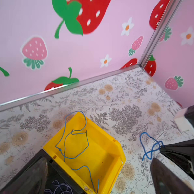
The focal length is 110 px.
What advance is still needed to bring the fingertips level with the yellow bin at (110, 156) in cm? Return JSON.
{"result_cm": 16.3}
Determine the left-right offset of the yellow bin at (110, 156) from the fingertips. Answer in cm. Return JSON. Positive means right.
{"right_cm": 3.5}
